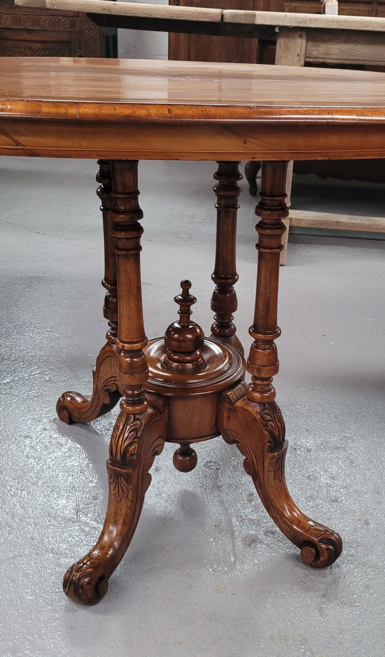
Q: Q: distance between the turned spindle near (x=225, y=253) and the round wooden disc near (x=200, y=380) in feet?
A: It comes to 0.9 feet.
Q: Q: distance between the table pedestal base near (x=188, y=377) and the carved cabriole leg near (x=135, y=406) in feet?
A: It comes to 0.4 feet.
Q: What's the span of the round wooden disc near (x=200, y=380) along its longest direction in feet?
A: 0.5 feet or so.
